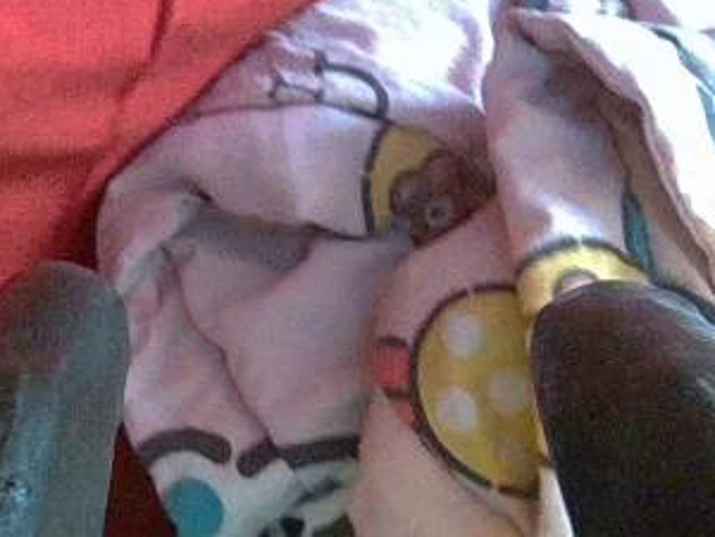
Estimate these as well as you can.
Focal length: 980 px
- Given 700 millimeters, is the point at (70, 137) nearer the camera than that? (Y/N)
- Y
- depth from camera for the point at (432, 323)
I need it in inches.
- 13.1 inches
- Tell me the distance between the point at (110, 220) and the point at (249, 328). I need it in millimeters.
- 68 millimeters
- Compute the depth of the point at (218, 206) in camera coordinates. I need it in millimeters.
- 367 millimeters
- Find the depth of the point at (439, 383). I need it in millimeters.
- 325 millimeters
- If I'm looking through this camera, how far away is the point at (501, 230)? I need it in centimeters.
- 33.9 centimeters
